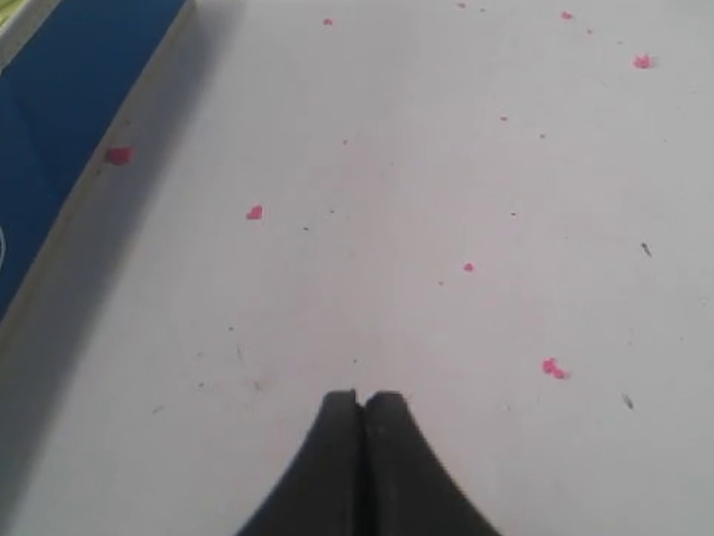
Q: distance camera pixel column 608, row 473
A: The depth is 24.3 centimeters.
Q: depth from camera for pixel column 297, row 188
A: I'd say 34.7 centimeters.
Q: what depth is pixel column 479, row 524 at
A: Depth: 8.0 centimeters.
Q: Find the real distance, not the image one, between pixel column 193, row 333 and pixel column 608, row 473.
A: Straight line: 15.9 centimeters.
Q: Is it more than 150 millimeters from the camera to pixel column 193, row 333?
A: Yes.
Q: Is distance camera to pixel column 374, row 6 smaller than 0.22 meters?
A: No.
